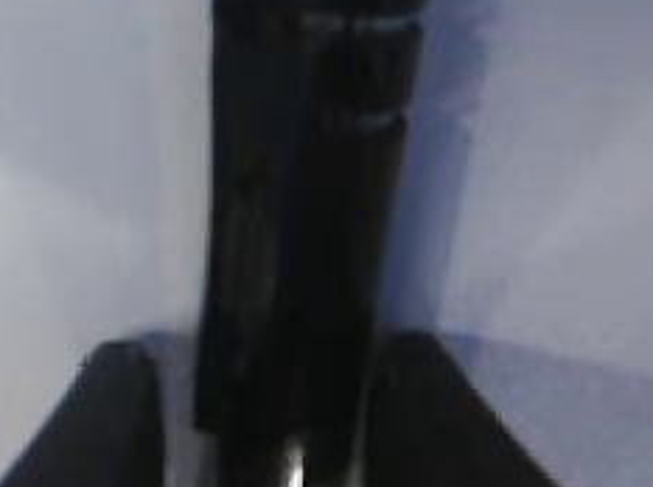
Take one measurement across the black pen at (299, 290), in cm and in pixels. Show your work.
True size ≈ 1.4 cm
Edge pixels: (206, 276), (380, 303)
Size in pixels = √((380 - 206)² + (303 - 276)²) = 176 px
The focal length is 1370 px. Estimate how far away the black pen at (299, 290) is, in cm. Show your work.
Depth = focal length × true size / size in pixels = 1370 × 1.4 / 176 = 10.9 cm
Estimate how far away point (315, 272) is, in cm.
10.6
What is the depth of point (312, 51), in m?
0.099
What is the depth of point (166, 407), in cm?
12.1
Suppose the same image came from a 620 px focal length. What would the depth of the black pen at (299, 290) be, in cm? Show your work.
Depth = focal length × true size / size in pixels = 620 × 1.4 / 176 = 4.9 cm
